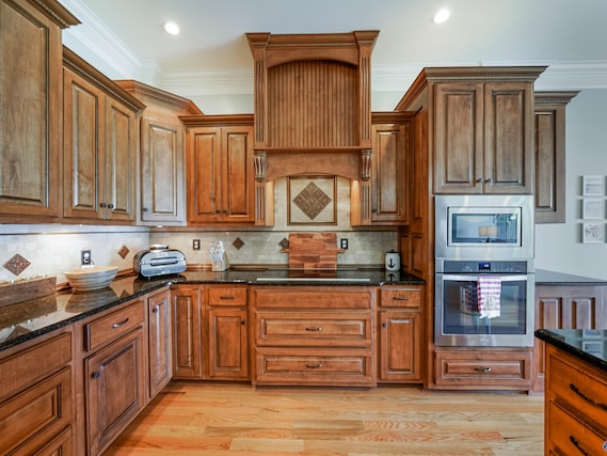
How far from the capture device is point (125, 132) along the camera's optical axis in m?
2.31

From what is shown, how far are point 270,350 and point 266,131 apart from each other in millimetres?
1900

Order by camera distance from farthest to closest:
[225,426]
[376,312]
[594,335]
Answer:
[376,312] → [225,426] → [594,335]

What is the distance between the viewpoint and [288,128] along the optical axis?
2.67m

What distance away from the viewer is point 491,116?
229cm

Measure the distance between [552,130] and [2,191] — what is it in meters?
3.88

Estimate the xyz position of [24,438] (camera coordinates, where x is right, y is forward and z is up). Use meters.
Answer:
(-1.15, 1.19, -0.86)

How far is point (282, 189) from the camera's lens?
10.2 feet

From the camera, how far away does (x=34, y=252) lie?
1922mm

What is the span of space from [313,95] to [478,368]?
8.93 feet

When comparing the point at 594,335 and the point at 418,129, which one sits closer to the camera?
the point at 594,335

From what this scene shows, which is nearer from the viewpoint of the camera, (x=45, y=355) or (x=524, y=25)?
(x=45, y=355)

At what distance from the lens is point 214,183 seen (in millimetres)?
2802

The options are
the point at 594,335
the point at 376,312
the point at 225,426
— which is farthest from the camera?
the point at 376,312

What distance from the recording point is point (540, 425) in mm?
2023

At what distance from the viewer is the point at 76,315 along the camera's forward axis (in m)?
1.47

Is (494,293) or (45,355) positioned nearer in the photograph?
(45,355)

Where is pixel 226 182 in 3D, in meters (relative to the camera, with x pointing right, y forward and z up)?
(-0.74, 2.79, 0.44)

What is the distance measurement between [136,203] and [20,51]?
122cm

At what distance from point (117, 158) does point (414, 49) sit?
2.82 m

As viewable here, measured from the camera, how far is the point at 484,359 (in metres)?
2.34

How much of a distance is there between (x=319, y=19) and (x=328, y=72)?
0.40 m

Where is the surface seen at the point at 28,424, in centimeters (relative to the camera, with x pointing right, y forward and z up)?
(-115, 122, -82)
